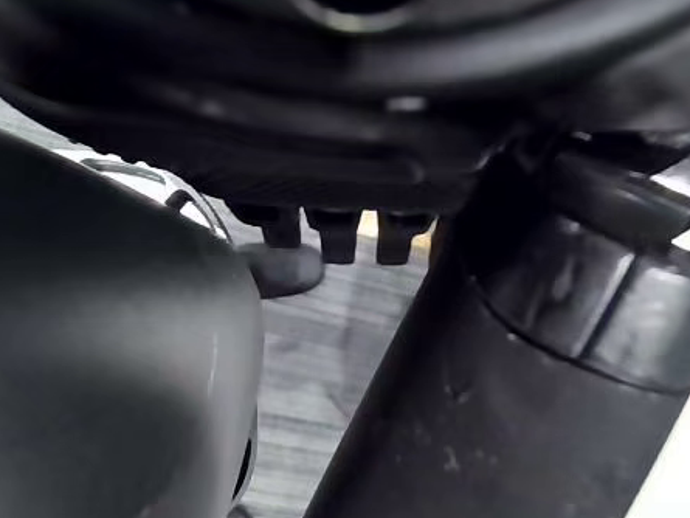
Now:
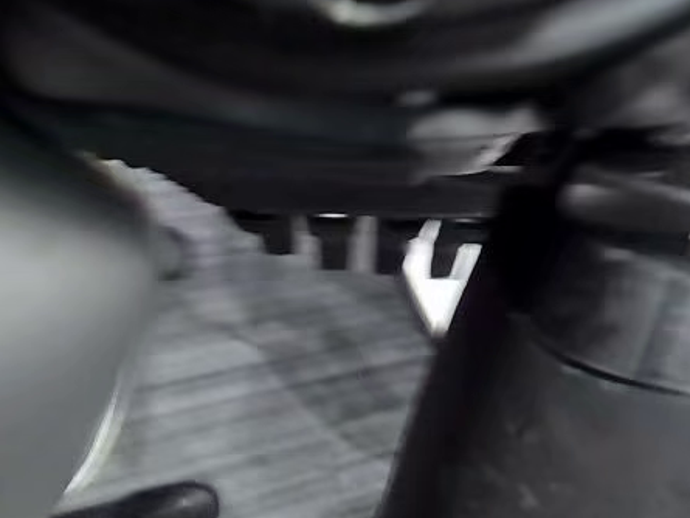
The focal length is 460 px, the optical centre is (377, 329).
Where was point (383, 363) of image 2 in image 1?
hidden
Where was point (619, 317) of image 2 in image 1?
moved
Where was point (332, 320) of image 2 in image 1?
hidden
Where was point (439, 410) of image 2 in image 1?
on the gripper
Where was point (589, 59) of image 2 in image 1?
on the gripper
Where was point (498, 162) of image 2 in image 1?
on the gripper
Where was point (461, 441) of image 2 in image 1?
on the gripper
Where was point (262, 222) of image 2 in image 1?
on the gripper
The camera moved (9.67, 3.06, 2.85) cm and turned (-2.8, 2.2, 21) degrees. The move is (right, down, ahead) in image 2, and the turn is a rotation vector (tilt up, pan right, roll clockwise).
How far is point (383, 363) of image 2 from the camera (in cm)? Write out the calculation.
Match in image 1: hidden, so can't triangulate
Depth ≈ 67.2 cm
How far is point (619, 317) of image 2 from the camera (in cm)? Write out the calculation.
Match in image 1: it moved, so can't triangulate
Depth ≈ 5.7 cm
